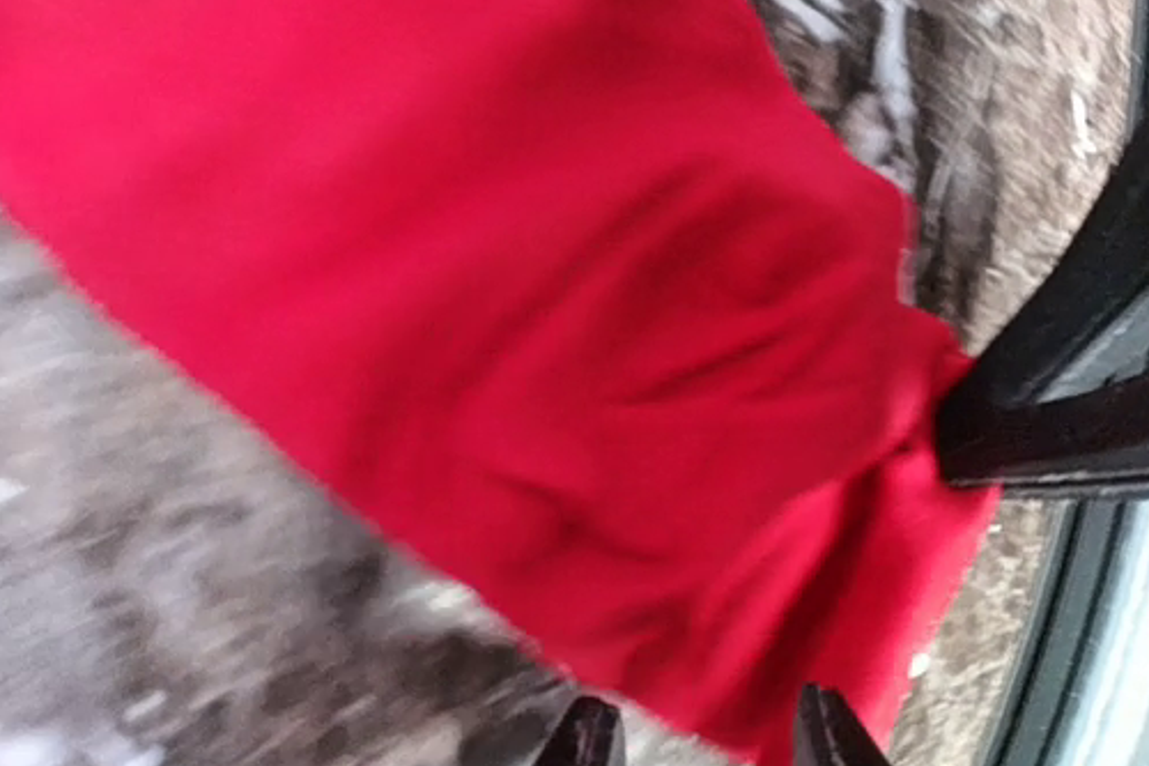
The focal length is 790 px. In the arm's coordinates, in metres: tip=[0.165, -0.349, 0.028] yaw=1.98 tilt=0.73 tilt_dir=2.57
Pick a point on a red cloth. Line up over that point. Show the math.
Red cloth: at (380, 86)
Going straight down, the gripper lands at: (654, 683)
Offset right in the picture ≈ -0.034 m
Offset up in the picture ≈ 0.076 m
Picture right, in the arm's axes = (cos(yaw), sin(yaw)) = (cos(1.98), sin(1.98)) = (-0.398, 0.917)
Picture up, in the arm's axes = (-sin(yaw), cos(yaw)) = (-0.917, -0.398)
Move = offset right * picture right + offset up * picture up = -0.034 * (-0.398, 0.917) + 0.076 * (-0.917, -0.398) = (-0.056, -0.061) m
Target = tip + move = (0.165, -0.349) + (-0.056, -0.061) = (0.109, -0.410) m
Distance to move = sqrt((-0.056)^2 + (-0.061)^2) = 0.083 m
Lined up already (within 0.02 m)? 0.083 >= 0.02, so no
